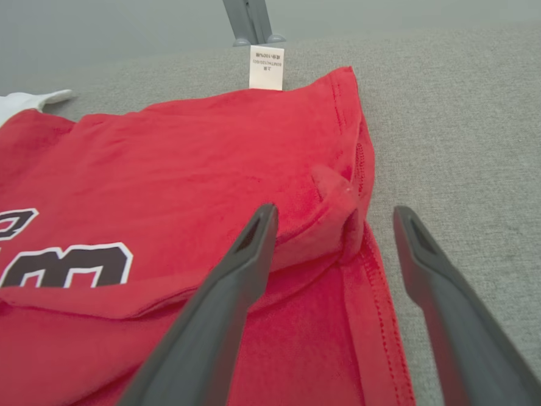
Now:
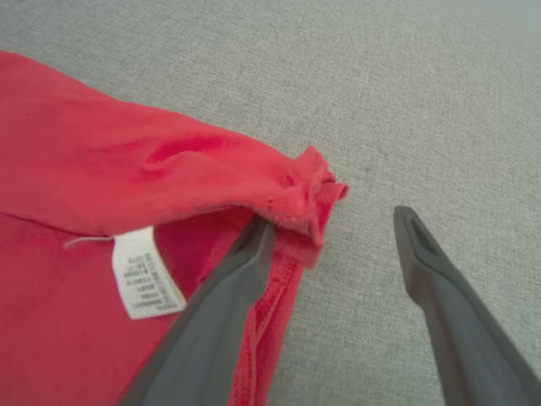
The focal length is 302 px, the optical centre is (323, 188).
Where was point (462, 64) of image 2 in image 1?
[517, 88]
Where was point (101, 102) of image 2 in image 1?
hidden
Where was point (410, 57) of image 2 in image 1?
[467, 105]
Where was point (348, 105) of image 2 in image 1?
[444, 189]
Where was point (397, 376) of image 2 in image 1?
out of view
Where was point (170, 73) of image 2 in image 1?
hidden
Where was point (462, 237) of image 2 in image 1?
out of view
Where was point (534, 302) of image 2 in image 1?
out of view
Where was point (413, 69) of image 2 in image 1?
[478, 117]
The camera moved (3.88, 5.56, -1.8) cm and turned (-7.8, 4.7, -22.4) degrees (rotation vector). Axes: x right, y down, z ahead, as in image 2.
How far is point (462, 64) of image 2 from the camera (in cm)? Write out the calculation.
Same point in image 1: (517, 88)
Lens distortion: small
Corrected for the turn = (517, 88) rotated by (7.8, -4.7, 22.4) degrees = (521, 125)
Shift in y = 125 - 64 = 61 px
Pixels from centre = 125 - 188 = -63 px
Depth = (focal length * move down - pixels from centre * move ahead) / shift = (302 * 5.56 - (-63) * (-1.8)) / 61 = (1679.12 - 113.4) / 61 = 1565.72 / 61 = 25.7 cm
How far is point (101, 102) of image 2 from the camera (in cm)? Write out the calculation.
Same point in image 1: hidden, so can't triangulate
Depth ≈ 14.8 cm
